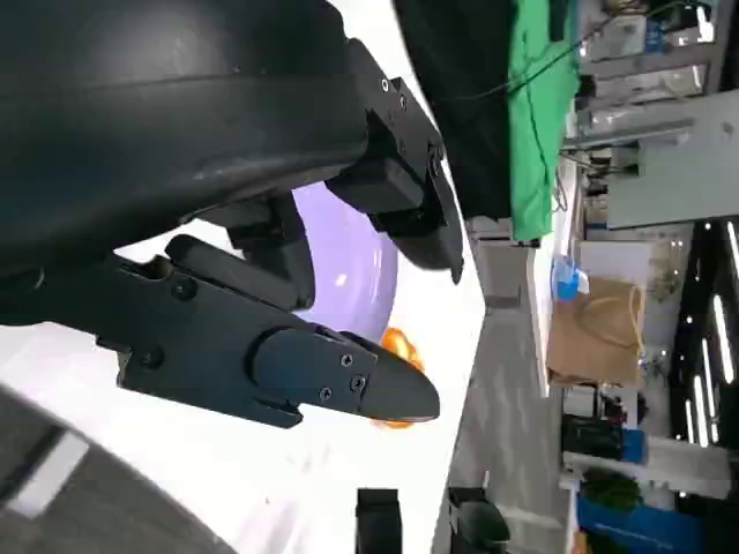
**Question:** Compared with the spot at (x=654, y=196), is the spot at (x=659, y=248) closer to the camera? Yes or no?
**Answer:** no

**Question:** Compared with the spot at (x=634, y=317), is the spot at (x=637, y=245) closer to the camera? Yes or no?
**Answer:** no

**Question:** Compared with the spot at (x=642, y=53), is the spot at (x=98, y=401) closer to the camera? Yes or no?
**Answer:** yes

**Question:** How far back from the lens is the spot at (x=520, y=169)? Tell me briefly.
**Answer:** The spot at (x=520, y=169) sits about 0.8 m away.

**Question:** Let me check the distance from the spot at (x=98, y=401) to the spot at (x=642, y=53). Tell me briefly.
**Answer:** That's roughly 6.5 m.

